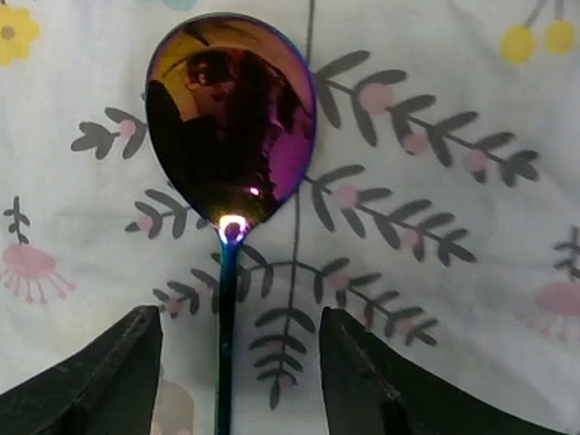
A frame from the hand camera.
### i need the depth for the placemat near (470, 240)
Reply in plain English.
From where the picture was taken, the placemat near (470, 240) is about 148 millimetres away.

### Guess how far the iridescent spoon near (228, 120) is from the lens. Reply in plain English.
The picture puts the iridescent spoon near (228, 120) at a depth of 127 millimetres.

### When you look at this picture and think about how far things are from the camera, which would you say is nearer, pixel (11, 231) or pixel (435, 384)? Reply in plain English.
Comparing how far pixel (11, 231) and pixel (435, 384) are from the camera, the nearer is pixel (435, 384).

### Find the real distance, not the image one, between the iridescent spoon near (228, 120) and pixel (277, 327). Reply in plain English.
The 3D distance between the iridescent spoon near (228, 120) and pixel (277, 327) comes to 58 millimetres.

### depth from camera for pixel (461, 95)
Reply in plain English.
Seen from the camera, pixel (461, 95) lies at a depth of 142 millimetres.

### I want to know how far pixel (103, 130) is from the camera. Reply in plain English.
As far as I can tell, pixel (103, 130) is 148 millimetres from the camera.

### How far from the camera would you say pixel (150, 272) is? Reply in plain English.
From the viewpoint of this photo, pixel (150, 272) is 155 millimetres away.

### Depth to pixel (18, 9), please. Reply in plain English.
Pixel (18, 9) has a depth from the camera of 142 millimetres.

